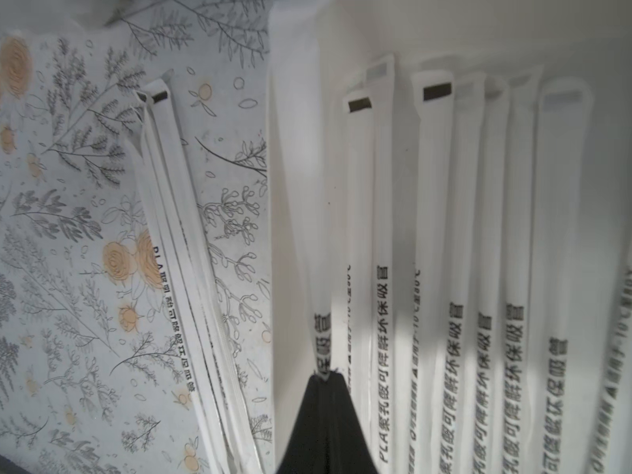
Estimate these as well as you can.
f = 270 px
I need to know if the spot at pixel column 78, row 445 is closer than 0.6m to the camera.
Yep.
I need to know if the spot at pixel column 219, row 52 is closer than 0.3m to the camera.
Yep.
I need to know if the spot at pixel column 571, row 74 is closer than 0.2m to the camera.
Yep.
